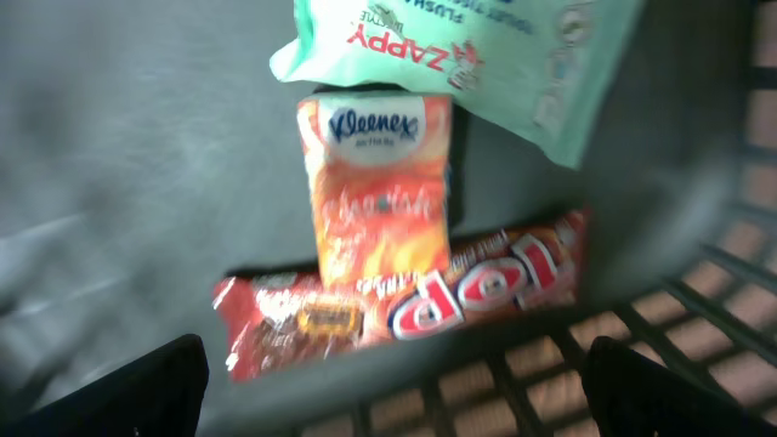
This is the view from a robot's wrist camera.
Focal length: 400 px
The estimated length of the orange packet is 7.1 centimeters.
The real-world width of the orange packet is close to 5.0 centimeters.
